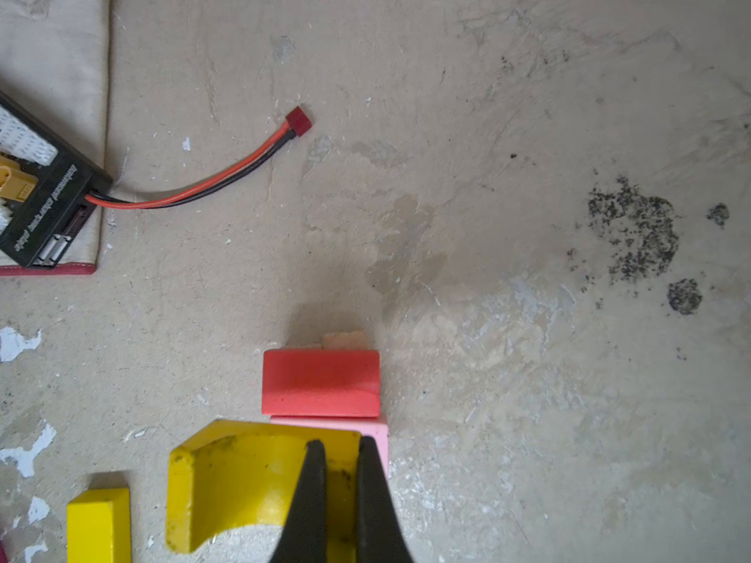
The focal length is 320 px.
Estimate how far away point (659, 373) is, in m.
0.18
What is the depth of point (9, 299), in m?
0.21
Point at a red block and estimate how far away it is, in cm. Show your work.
Position in the image: (314, 382)
Edges: (262, 382), (379, 384)
Size in pixels = √((379 - 262)² + (384 - 382)²) = 117 px
Actual size ≈ 5.9 cm
Depth = focal length × actual size / size in pixels = 320 × 5.9 / 117 = 16.1 cm
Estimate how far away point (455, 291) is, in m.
0.19
